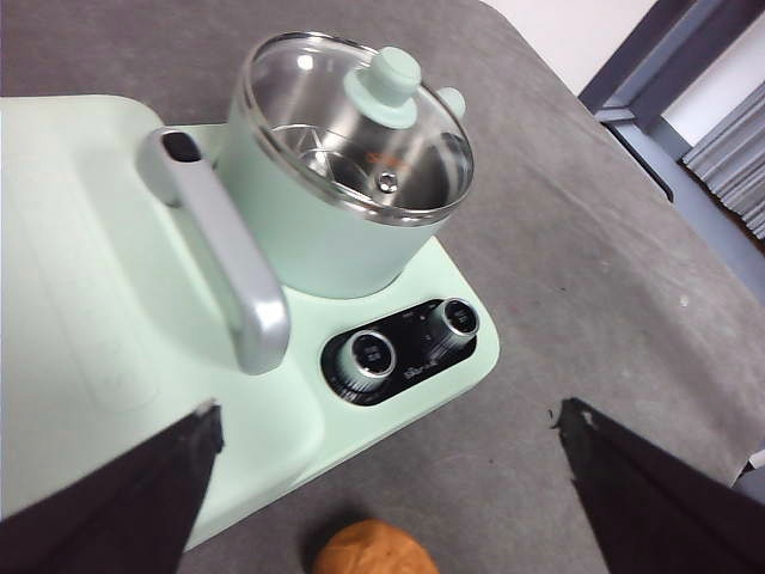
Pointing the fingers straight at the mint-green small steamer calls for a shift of 2.1 centimeters left and 1.4 centimeters up.
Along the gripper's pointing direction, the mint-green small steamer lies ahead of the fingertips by 18.8 centimeters.
